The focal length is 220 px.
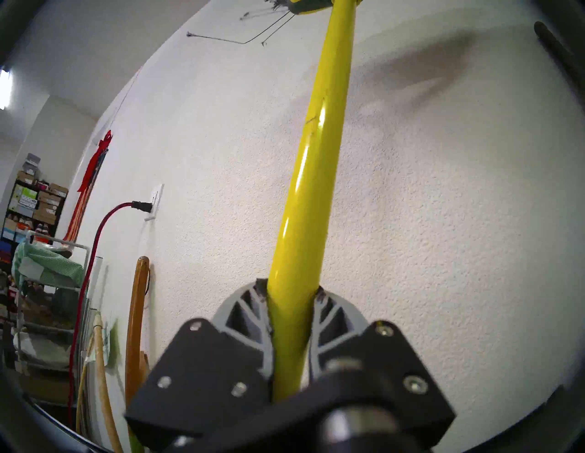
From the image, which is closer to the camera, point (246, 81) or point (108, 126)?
point (246, 81)

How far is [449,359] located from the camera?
0.201 meters

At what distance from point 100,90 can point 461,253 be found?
3.947 metres

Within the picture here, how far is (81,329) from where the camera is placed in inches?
26.69

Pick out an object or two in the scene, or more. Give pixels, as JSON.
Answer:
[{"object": "yellow pole", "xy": [312, 177]}]

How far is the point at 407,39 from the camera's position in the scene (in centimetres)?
35.3

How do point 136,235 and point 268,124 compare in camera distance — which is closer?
point 268,124

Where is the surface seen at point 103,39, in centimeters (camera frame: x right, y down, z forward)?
(-199.5, -195.8, 172.3)

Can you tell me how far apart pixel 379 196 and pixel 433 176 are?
0.072 metres

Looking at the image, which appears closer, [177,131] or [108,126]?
[177,131]

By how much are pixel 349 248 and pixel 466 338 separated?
0.169m

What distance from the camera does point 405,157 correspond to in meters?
0.296

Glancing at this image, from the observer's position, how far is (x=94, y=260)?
2.445ft

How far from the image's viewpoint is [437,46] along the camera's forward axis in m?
0.315

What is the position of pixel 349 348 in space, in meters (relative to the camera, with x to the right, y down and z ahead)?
(0.019, 0.041, 0.068)

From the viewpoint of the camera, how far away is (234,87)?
632 millimetres

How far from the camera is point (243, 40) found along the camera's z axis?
74.1 centimetres

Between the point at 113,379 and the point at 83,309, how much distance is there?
336mm
